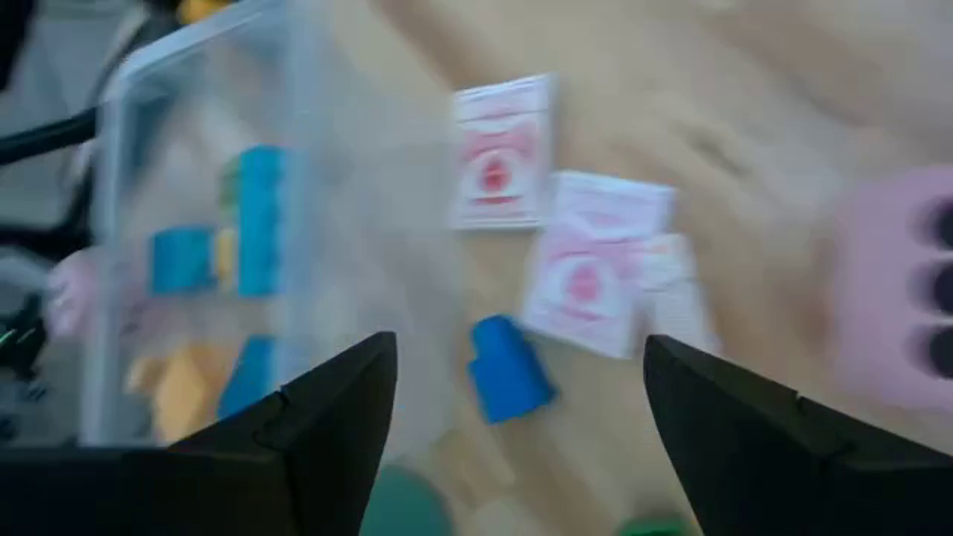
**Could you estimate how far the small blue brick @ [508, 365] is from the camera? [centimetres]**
approximately 27.7 cm

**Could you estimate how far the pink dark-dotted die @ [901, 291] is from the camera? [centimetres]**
approximately 15.1 cm

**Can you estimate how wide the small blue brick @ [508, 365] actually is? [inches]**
approximately 1.6 in

